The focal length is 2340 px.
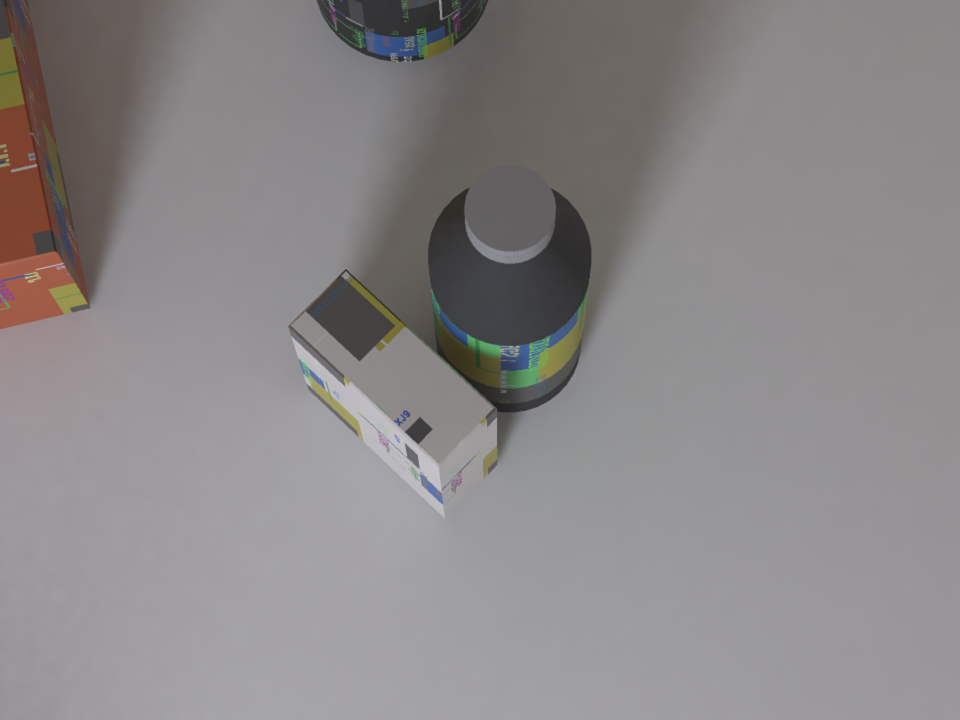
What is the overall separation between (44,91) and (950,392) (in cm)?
38.3

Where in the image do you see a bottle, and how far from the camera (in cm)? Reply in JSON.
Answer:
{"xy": [510, 287], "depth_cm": 79.2}

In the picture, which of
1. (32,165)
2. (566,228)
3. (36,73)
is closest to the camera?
(566,228)

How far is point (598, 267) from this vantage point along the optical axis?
3.069 ft

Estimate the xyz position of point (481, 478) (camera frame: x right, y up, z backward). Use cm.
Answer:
(0.1, -4.6, -90.7)

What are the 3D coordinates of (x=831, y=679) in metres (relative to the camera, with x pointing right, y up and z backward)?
(0.134, -0.122, -0.892)

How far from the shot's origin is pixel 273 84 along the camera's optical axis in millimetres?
957

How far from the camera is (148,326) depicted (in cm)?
93.1

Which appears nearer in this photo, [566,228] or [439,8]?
[566,228]

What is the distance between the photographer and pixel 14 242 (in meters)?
0.863

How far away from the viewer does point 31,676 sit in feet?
2.936

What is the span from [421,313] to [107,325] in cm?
12.5

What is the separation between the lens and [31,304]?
2.987 ft

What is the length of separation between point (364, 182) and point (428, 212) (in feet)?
0.095

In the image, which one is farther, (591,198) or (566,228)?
(591,198)

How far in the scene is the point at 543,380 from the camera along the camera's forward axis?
0.884 metres

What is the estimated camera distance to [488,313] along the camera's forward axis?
80.3 centimetres

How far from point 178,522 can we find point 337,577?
2.59 inches
